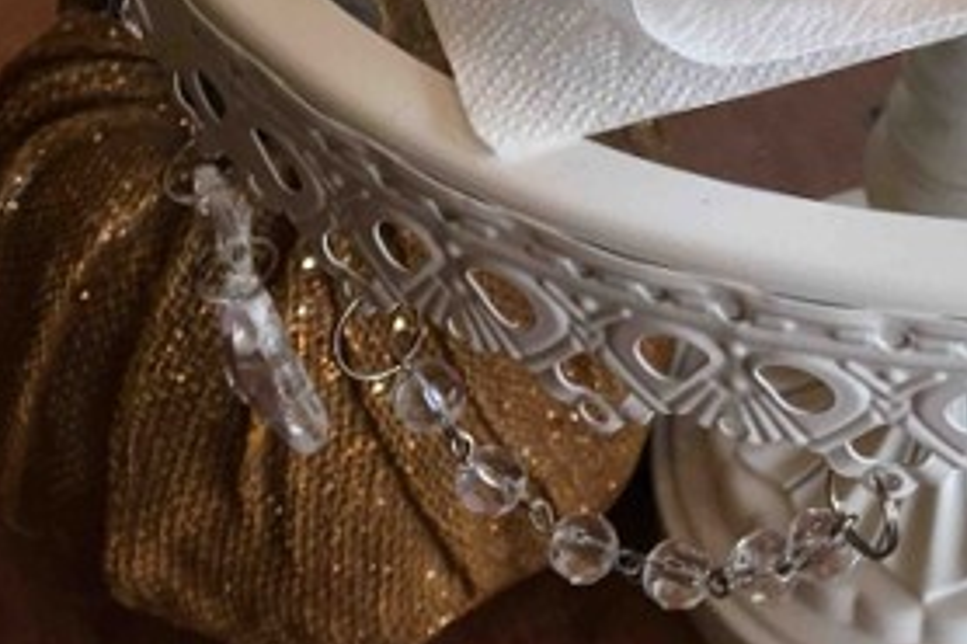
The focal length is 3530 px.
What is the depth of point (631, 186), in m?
0.405
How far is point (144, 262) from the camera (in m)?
0.555
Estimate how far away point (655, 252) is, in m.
0.402
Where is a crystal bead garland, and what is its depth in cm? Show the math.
Position in the image: (593, 530)
Endpoints: (335, 363), (829, 579)
Size in pixels = √((829 − 335)² + (579 − 363)²) = 539 px
Physical size ≈ 7.2 cm
Depth = focal length × physical size / size in pixels = 3530 × 7.2 / 539 = 47.2 cm
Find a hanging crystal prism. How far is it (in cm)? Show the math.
Position in the image: (255, 322)
Endpoints: (203, 168), (300, 450)
Size in pixels = √((300 − 203)² + (450 − 168)²) = 298 px
Physical size ≈ 4.0 cm
Depth = focal length × physical size / size in pixels = 3530 × 4.0 / 298 = 47.4 cm
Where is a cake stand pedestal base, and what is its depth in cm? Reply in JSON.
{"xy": [926, 603], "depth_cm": 56.3}
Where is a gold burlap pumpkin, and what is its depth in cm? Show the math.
Position in the image: (161, 391)
Endpoints: (1, 78), (419, 642)
Size in pixels = √((419 − 1)² + (642 − 78)²) = 702 px
Physical size ≈ 11.1 cm
Depth = focal length × physical size / size in pixels = 3530 × 11.1 / 702 = 55.8 cm
